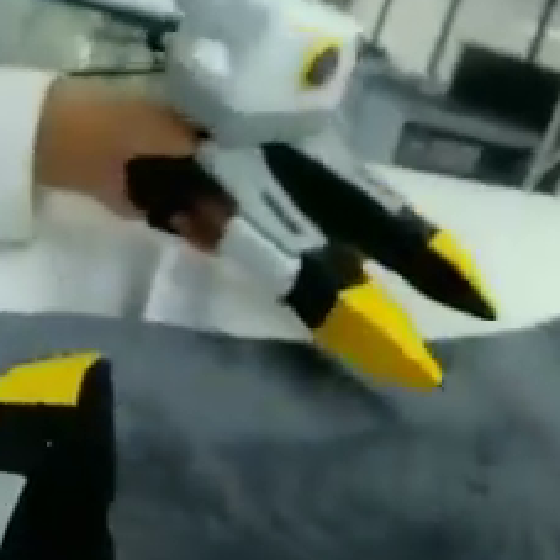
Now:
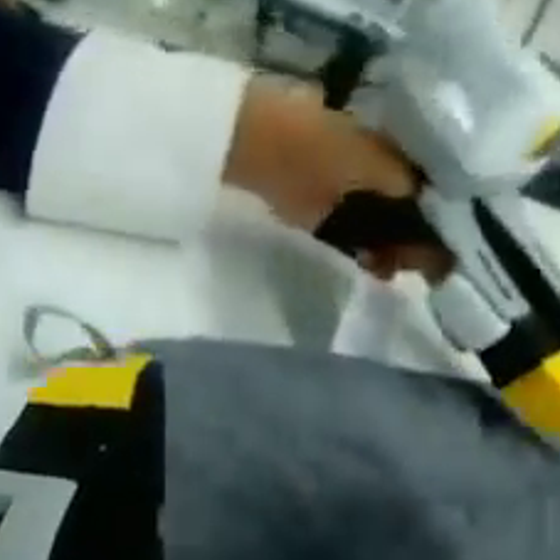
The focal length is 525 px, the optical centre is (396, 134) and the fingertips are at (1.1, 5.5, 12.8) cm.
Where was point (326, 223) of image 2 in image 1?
[139, 204]
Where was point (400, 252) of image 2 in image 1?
[205, 215]
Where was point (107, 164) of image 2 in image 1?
out of view
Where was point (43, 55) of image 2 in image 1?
out of view
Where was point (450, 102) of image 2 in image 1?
[210, 52]
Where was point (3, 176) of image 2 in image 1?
out of view
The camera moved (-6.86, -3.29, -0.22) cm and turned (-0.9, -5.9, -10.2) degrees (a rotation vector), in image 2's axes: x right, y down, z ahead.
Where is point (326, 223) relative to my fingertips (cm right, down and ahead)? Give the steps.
Match in image 1: (139, 204)
Lens distortion: too large to triangulate
Depth by eye ≈ 24.6 cm
Right of the camera = (x − centre x) × depth / focal length = (326 − 396) × 24.6 / 525 = -3.3 cm
Down from the camera = (y − centre y) × depth / focal length = (223 − 134) × 24.6 / 525 = 4.2 cm
From the fingertips = (right, down, depth) − fingertips = (-3.3, 4.2, 24.6) − (1.1, 5.5, 12.8) = (-4.4, -1.3, 11.8) cm
If I closed now, would that point be between the fingertips? no
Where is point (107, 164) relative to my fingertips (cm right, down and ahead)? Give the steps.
Match in image 1: out of view, so can't triangulate
Depth by eye ≈ 19.9 cm
Right of the camera ≈ -12.3 cm
Down from the camera ≈ 1.3 cm
From the fingertips = (right, down, depth) − fingertips = (-12.3, 1.3, 19.9) − (1.1, 5.5, 12.8) = (-13.4, -4.2, 7.1) cm
If I closed now, would that point be between the fingertips? no
